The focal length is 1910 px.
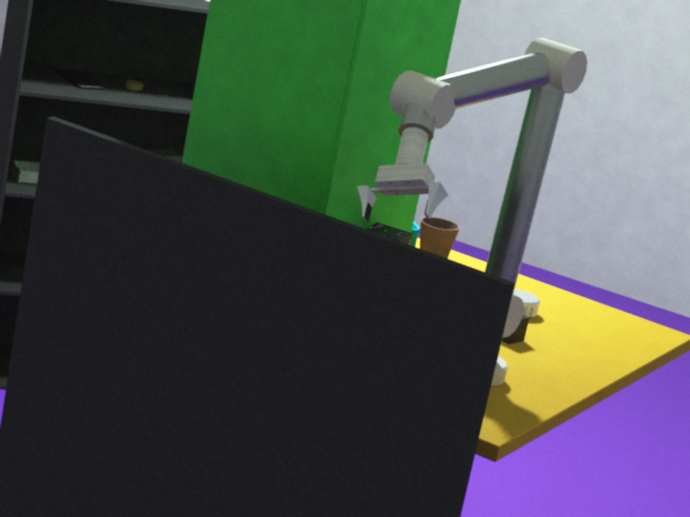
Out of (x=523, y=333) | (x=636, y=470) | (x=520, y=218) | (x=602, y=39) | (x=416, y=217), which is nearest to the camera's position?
(x=520, y=218)

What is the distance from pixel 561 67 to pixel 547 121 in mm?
105

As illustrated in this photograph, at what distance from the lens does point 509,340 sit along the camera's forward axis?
3.704m

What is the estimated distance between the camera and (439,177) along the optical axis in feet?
22.796

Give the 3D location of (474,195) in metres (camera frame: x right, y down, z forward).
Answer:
(0.470, -0.229, 6.898)

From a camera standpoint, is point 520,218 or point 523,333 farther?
point 523,333

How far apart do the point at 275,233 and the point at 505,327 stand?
50.3cm

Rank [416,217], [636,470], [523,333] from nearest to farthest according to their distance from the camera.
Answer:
[523,333] → [636,470] → [416,217]

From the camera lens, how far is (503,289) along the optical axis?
2985mm

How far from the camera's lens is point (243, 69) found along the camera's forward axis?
3515mm

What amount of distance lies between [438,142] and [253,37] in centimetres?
347.0

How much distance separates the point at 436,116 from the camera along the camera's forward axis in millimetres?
3201

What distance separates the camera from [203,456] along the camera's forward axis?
3.340 m

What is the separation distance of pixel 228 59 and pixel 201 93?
3.71 inches

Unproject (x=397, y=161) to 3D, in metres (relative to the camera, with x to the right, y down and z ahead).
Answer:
(0.086, -0.161, 3.155)

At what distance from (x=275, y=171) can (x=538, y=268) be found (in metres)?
3.438

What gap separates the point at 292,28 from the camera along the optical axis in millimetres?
3431

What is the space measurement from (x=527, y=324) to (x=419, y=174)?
0.709 meters

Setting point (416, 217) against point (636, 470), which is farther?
point (416, 217)

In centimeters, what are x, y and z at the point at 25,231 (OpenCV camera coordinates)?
(-84.6, -7.2, 504.8)

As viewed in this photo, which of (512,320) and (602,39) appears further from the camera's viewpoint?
(602,39)

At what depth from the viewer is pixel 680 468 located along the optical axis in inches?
206.99

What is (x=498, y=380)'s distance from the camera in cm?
346.2
